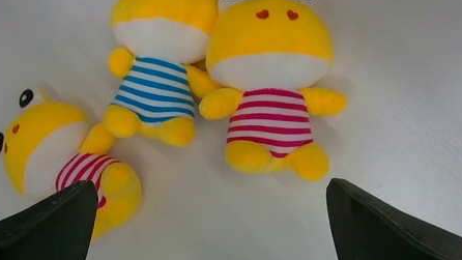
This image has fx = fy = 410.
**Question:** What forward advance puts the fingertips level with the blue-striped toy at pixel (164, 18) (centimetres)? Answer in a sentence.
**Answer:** To be level with the blue-striped toy at pixel (164, 18), the gripper must still advance 26.1 cm.

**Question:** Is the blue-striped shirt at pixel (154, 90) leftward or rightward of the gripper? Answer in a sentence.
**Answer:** To center on the blue-striped shirt at pixel (154, 90), the arm must translate left.

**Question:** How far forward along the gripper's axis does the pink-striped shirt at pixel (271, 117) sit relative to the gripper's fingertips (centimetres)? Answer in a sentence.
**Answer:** Only counting the approach direction, the pink-striped shirt at pixel (271, 117) is forward of the fingertip plane by 17.6 cm.

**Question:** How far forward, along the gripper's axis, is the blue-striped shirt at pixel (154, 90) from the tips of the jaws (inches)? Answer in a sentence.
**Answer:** The axial distance from the jaws to the blue-striped shirt at pixel (154, 90) is 8.8 in.

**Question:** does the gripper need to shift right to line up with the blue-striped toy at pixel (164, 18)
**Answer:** nope

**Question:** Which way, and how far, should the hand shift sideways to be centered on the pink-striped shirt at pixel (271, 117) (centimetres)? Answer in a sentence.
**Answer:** Seen from the wrist camera, the pink-striped shirt at pixel (271, 117) is offset from the fingertips by 5.7 cm to the right.

